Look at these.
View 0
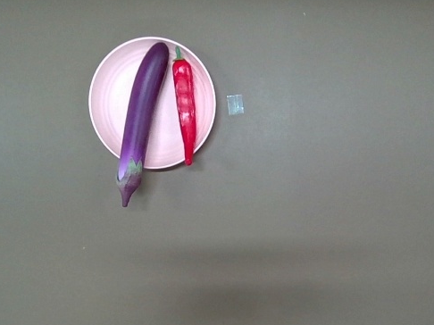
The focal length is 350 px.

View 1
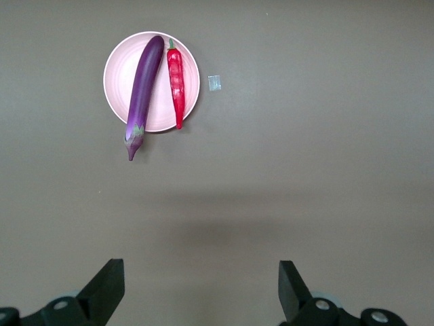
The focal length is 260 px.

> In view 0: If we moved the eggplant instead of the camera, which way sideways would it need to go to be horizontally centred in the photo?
right
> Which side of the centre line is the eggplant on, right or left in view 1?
left
